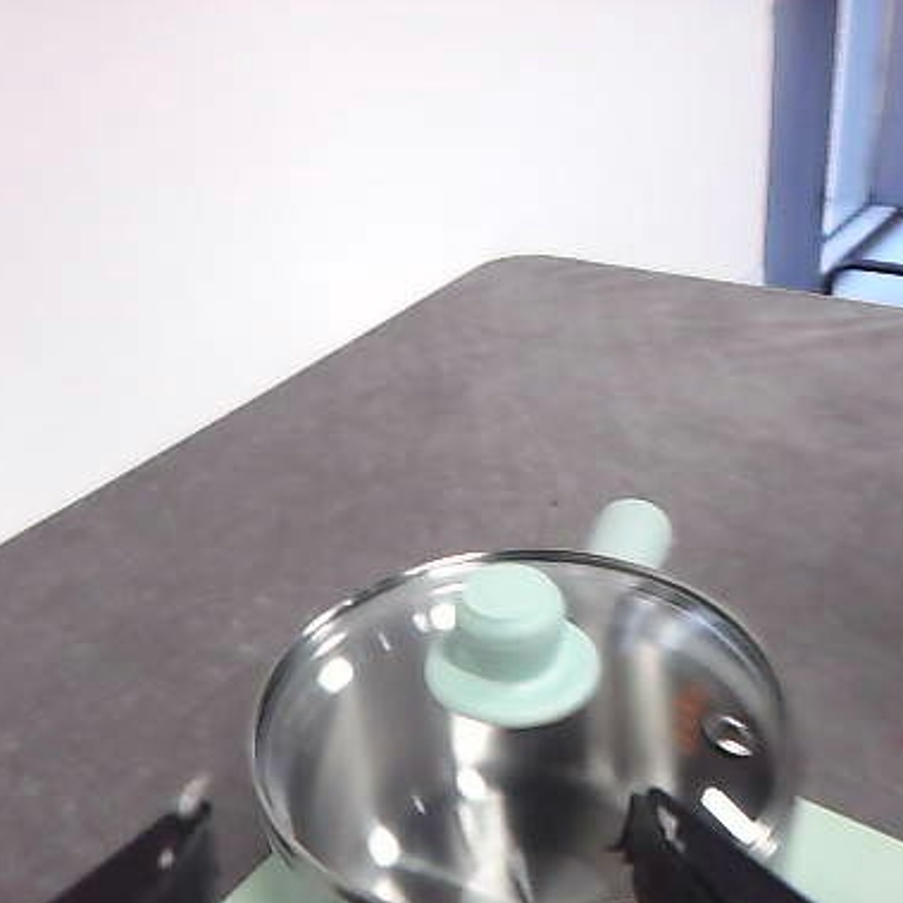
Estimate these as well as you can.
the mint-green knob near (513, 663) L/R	right
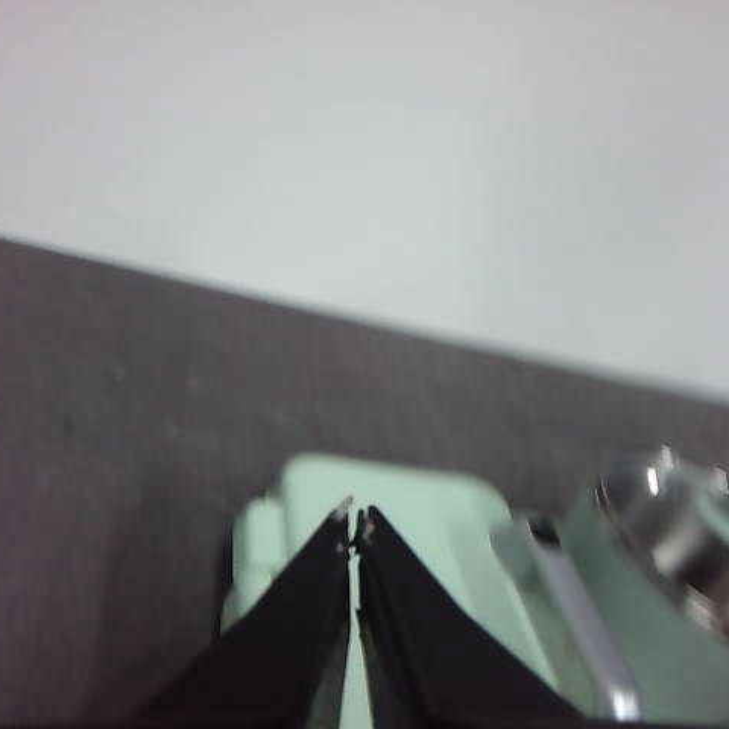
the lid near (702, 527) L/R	right
